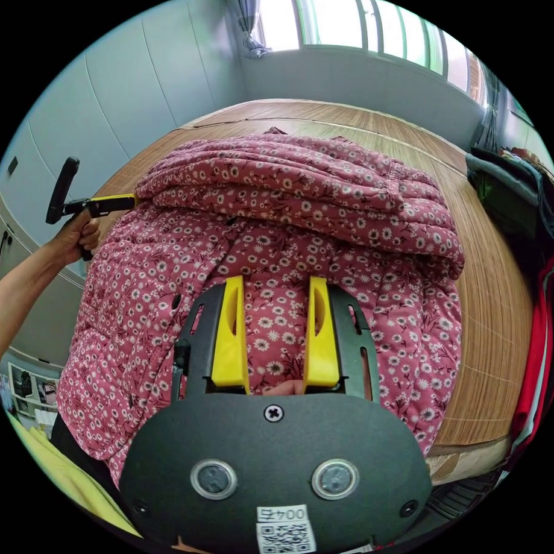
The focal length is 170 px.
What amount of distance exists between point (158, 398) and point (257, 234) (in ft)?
0.672

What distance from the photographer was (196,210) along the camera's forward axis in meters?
0.216

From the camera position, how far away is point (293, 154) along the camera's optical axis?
0.551 feet

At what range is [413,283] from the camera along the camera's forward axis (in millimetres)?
146

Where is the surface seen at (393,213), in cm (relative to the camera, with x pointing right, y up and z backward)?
(11.6, 6.5, -13.7)

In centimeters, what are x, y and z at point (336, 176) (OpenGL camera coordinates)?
(6.1, 10.5, -15.1)

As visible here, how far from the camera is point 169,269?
175 millimetres

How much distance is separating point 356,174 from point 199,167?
18.7cm

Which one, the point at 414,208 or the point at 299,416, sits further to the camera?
the point at 414,208

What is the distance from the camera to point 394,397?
0.301ft

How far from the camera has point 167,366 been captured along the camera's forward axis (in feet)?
0.421

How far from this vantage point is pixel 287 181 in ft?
0.506

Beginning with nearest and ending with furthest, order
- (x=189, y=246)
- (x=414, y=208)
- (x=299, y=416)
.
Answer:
(x=299, y=416) < (x=414, y=208) < (x=189, y=246)

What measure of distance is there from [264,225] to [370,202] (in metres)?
0.114

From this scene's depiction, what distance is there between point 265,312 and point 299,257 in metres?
0.067

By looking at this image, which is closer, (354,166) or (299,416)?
(299,416)

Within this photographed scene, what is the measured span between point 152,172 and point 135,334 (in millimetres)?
278

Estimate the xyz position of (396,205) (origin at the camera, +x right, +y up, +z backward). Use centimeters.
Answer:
(11.4, 7.0, -13.0)

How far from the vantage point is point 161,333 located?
0.140 m

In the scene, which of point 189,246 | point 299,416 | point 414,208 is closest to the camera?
point 299,416

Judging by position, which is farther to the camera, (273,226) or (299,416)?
(273,226)

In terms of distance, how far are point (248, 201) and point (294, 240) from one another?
0.069 m

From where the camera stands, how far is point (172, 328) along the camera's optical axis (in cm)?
14.1
